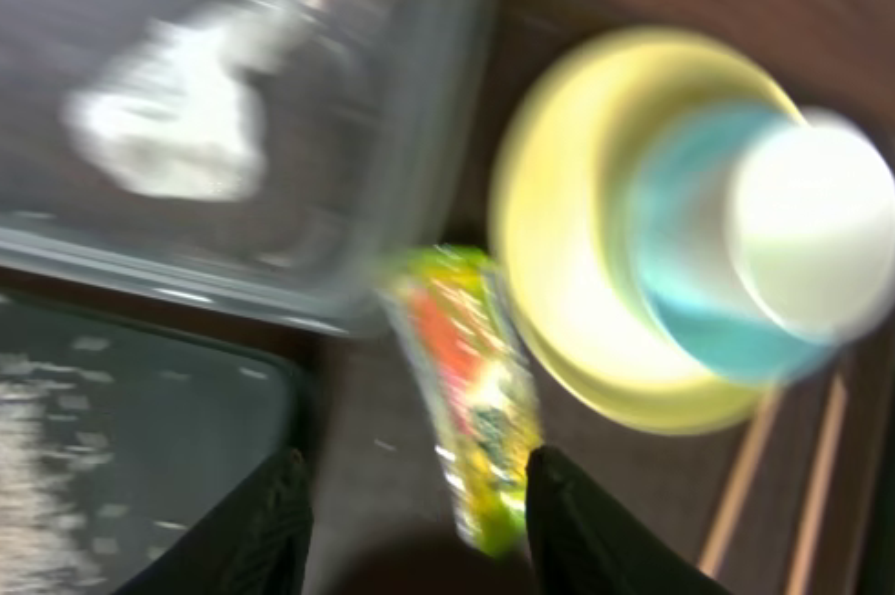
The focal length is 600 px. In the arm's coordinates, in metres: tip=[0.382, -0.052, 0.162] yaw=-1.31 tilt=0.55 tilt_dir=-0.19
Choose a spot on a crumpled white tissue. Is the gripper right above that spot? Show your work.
Crumpled white tissue: at (170, 112)
Going straight down, the gripper lands at: (308, 355)
Offset right in the picture ≈ -0.055 m
Offset up in the picture ≈ 0.094 m
Picture right, in the arm's axes = (cos(yaw), sin(yaw)) = (cos(-1.31), sin(-1.31)) = (0.258, -0.966)
Picture up, in the arm's axes = (-sin(yaw), cos(yaw)) = (0.966, 0.258)
Move = offset right × picture right + offset up × picture up = -0.055 × (0.258, -0.966) + 0.094 × (0.966, 0.258) = (0.077, 0.077) m
Target = tip + move = (0.382, -0.052) + (0.077, 0.077) = (0.459, 0.025) m
Length of the move = √(0.077² + 0.077²) = 0.109 m
Lined up (within 0.02 m)? 0.109 ≥ 0.02, so no
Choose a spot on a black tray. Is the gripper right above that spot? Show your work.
Black tray: at (170, 431)
Going straight down, the gripper lands at: (308, 355)
Offset right in the picture ≈ -0.057 m
Offset up in the picture ≈ -0.031 m
Picture right, in the arm's axes = (cos(yaw), sin(yaw)) = (cos(-1.31), sin(-1.31)) = (0.258, -0.966)
Picture up, in the arm's axes = (-sin(yaw), cos(yaw)) = (0.966, 0.258)
Move = offset right × picture right + offset up × picture up = -0.057 × (0.258, -0.966) + (-0.031) × (0.966, 0.258) = (-0.045, 0.047) m
Target = tip + move = (0.382, -0.052) + (-0.045, 0.047) = (0.337, -0.005) m
Length of the move = √((-0.045)² + 0.047²) = 0.065 m
Lined up (within 0.02 m)? 0.065 ≥ 0.02, so no
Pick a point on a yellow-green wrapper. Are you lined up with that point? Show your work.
Yellow-green wrapper: at (473, 393)
Going straight down, the gripper lands at: (308, 355)
Offset right in the picture ≈ 0.075 m
Offset up in the picture ≈ -0.019 m
Picture right, in the arm's axes = (cos(yaw), sin(yaw)) = (cos(-1.31), sin(-1.31)) = (0.258, -0.966)
Picture up, in the arm's axes = (-sin(yaw), cos(yaw)) = (0.966, 0.258)
Move = offset right × picture right + offset up × picture up = 0.075 × (0.258, -0.966) + (-0.019) × (0.966, 0.258) = (0.001, -0.077) m
Target = tip + move = (0.382, -0.052) + (0.001, -0.077) = (0.383, -0.129) m
Length of the move = √(0.001² + (-0.077)²) = 0.077 m
Lined up (within 0.02 m)? 0.077 ≥ 0.02, so no
